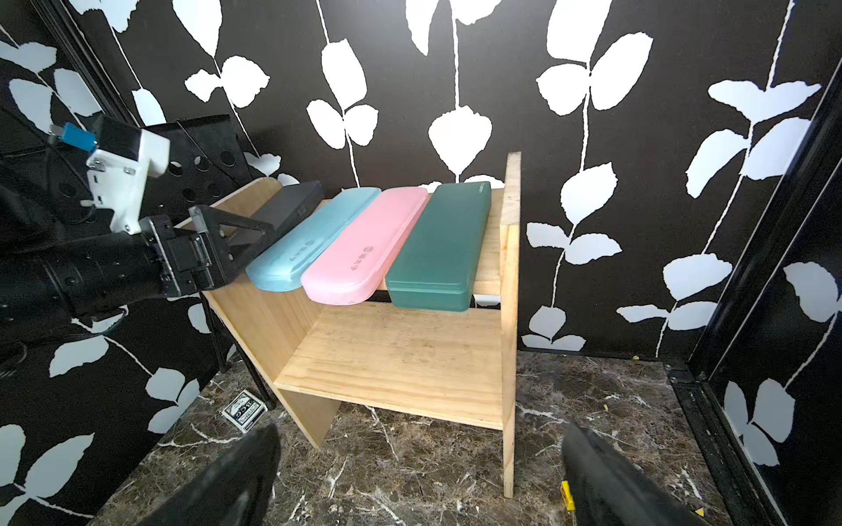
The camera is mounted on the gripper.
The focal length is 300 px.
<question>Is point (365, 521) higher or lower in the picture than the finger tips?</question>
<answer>lower</answer>
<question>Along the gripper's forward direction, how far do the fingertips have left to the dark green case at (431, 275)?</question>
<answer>~14.8 centimeters</answer>
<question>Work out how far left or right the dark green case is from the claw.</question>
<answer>1.0 centimeters right</answer>
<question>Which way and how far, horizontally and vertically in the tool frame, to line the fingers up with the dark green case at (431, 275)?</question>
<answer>1.0 centimeters right; 2.1 centimeters down</answer>
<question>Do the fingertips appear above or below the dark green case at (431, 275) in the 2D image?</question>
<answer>below</answer>
